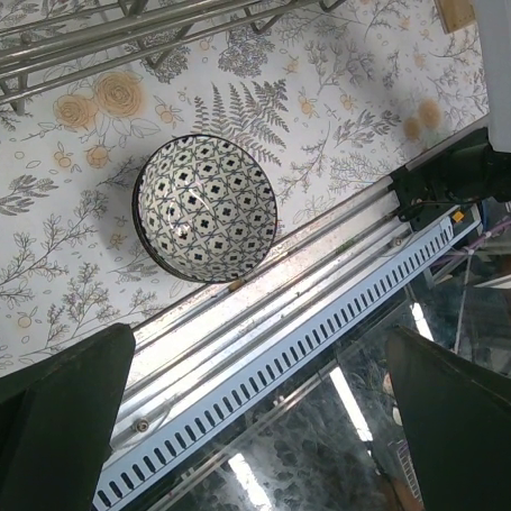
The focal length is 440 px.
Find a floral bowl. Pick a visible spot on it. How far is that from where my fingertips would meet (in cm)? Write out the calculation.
Where the fingertips would meet: at (257, 330), depth ≈ 14.9 cm
Floral bowl: at (204, 199), depth ≈ 37.9 cm
Ahead = object depth - fingertip depth = 37.9 - 14.9 = 23.0 cm
Right of the fingertips ≈ -5.2 cm
Down from the fingertips ≈ -8.5 cm
Straight-line distance = sqrt(ahead^2 + right^2 + down^2) = sqrt(23.0^2 + (-5.2)^2 + (-8.5)^2) = 25.1 cm
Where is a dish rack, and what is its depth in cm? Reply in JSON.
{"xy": [178, 23], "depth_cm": 23.9}
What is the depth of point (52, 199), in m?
0.344
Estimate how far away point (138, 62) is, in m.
0.374
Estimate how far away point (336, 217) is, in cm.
48.6
